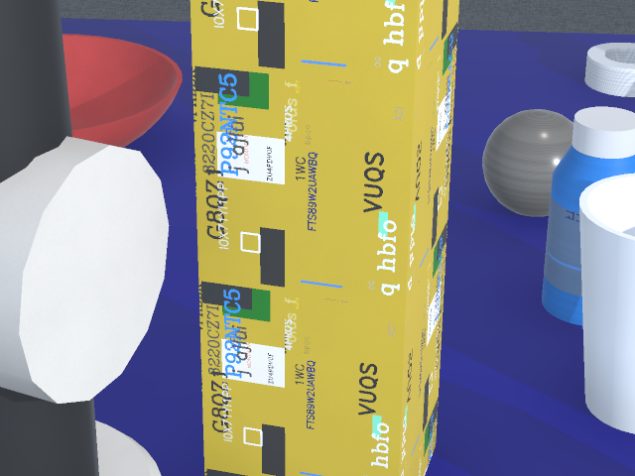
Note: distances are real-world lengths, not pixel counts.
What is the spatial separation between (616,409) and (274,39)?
23.6cm

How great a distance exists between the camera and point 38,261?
412mm

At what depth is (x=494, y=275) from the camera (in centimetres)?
72.1

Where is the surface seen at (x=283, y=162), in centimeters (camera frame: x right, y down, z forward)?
(-1.1, -2.4, 47.0)

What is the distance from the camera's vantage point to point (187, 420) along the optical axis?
0.60 metres

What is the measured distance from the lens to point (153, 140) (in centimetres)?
87.3

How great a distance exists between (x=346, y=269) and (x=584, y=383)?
178 millimetres

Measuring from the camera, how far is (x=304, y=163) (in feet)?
1.53

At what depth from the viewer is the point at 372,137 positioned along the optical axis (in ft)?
1.50

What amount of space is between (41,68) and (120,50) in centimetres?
49.9

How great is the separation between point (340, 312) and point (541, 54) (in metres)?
0.57

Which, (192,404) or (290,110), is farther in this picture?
(192,404)

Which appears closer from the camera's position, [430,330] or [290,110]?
[290,110]

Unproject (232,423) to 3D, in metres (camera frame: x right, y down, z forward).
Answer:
(-0.030, 0.066, 0.520)

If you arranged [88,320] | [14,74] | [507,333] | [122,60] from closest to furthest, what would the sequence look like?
[14,74] → [88,320] → [507,333] → [122,60]

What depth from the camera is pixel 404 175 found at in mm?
460

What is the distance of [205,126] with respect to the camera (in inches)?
18.58

